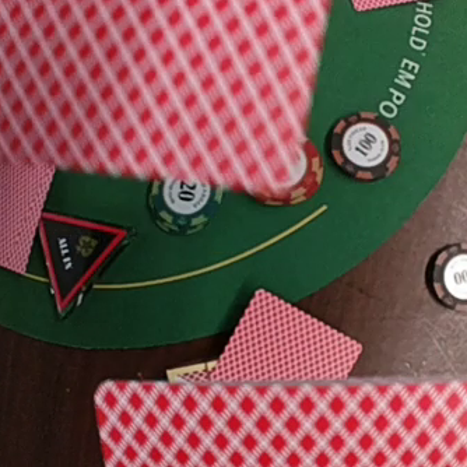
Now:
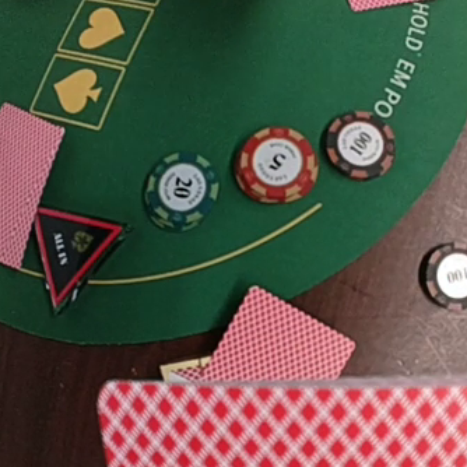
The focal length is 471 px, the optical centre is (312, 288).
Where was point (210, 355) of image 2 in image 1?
[216, 359]
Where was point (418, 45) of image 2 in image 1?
[422, 44]
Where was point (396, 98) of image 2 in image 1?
[401, 98]
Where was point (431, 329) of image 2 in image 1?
[438, 330]
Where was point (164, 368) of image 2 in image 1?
[170, 372]
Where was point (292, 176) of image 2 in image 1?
[297, 179]
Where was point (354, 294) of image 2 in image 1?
[361, 296]
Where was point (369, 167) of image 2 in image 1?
[375, 168]
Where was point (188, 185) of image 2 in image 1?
[192, 188]
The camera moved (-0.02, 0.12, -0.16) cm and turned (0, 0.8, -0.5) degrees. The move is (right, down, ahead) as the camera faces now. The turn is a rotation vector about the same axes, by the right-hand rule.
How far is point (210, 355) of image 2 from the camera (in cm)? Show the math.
Same point in image 1: (216, 359)
Lens distortion: small
Without the rotation = (216, 359) rotated by (0, -0.8, 0.5) degrees = (209, 358)
Shift in y = 358 - 355 = 3 px, too small to triangulate
Depth ≈ 25.4 cm
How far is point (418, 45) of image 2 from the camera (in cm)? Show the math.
Same point in image 1: (422, 44)
Lens distortion: too large to triangulate
Depth ≈ 26.7 cm
